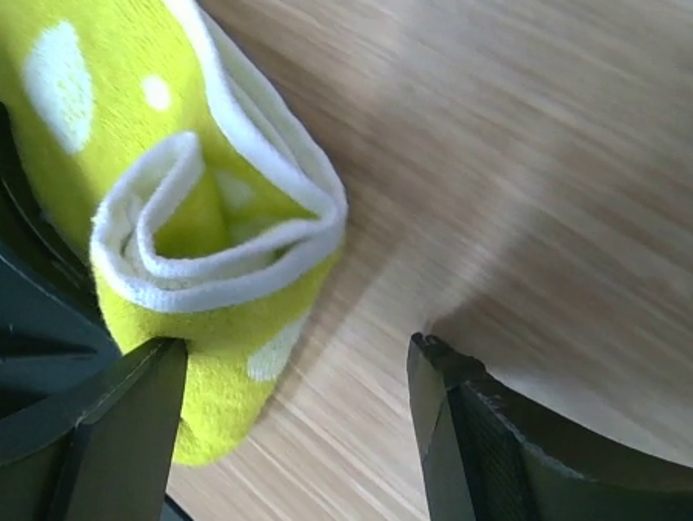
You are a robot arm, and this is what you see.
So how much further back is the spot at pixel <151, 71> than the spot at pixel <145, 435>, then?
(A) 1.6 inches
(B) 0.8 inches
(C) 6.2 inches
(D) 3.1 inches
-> A
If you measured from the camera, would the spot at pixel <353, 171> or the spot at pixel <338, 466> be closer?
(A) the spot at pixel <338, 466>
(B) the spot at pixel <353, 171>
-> B
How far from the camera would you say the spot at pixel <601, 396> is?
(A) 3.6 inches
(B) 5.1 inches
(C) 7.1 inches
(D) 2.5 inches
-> B
